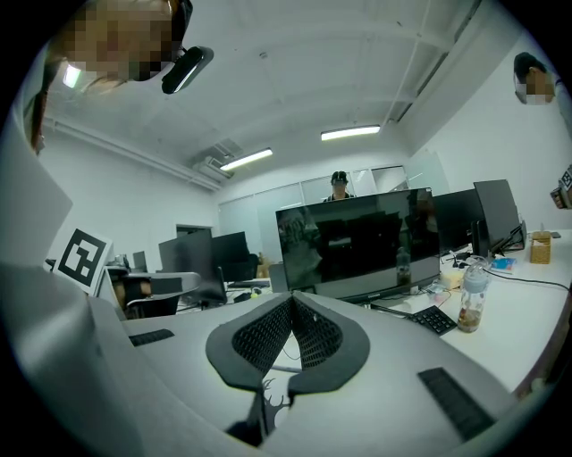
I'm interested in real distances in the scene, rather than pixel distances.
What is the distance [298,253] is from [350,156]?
10.934ft

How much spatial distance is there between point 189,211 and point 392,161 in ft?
17.046

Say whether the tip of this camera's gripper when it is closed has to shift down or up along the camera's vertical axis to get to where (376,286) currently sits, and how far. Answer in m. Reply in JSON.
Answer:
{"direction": "down", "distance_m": 0.149}

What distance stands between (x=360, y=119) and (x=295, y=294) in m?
3.961

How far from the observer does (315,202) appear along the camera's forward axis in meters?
3.035

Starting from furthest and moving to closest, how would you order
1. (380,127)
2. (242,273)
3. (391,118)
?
(391,118) → (380,127) → (242,273)

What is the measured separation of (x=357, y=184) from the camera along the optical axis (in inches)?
112.25

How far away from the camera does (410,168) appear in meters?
2.451

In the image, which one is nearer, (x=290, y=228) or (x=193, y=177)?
(x=290, y=228)

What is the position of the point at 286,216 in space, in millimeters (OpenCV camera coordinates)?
(-15, -42, 462)

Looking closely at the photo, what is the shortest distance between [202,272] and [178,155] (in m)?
3.670

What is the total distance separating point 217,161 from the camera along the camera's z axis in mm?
2934

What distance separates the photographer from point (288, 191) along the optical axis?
10.457ft

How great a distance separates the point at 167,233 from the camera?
7.657 feet

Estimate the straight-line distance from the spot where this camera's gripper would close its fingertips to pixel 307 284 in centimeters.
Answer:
37.8

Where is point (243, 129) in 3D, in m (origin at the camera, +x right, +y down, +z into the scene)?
(-1.045, -2.181, 2.500)

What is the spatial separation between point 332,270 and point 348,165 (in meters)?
3.184

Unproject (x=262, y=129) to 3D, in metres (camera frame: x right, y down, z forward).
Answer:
(-0.659, -2.278, 2.672)

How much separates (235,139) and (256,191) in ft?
4.542

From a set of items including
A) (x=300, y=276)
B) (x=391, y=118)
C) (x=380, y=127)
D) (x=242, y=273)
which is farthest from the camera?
(x=391, y=118)

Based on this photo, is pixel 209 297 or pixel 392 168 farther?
pixel 392 168

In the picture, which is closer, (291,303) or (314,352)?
(314,352)

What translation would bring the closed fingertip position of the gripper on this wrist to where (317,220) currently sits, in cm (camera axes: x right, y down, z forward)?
(9.6, -7.9, 33.6)

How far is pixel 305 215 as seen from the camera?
0.450 m

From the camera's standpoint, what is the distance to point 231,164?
2584 millimetres

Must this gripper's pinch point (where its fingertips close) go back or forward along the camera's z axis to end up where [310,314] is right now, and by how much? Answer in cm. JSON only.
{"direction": "back", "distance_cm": 2.7}

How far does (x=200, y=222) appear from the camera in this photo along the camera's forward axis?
3216 millimetres
